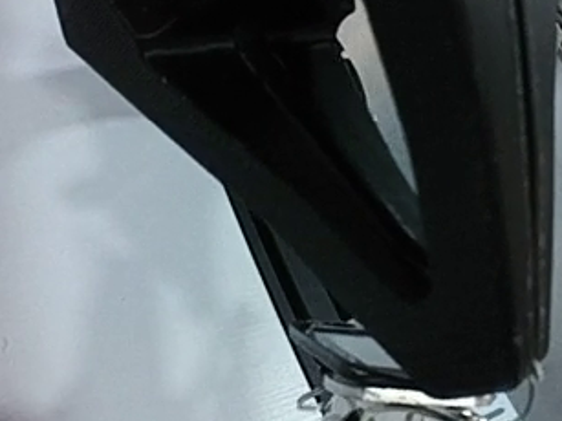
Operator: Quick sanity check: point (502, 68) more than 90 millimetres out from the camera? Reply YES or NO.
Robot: NO
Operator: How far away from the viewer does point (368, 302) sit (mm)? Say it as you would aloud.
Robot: Seventy-nine millimetres
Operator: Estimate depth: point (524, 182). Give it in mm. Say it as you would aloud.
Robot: Sixty-three millimetres
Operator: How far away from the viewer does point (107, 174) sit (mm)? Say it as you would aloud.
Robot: Four hundred fifty-three millimetres
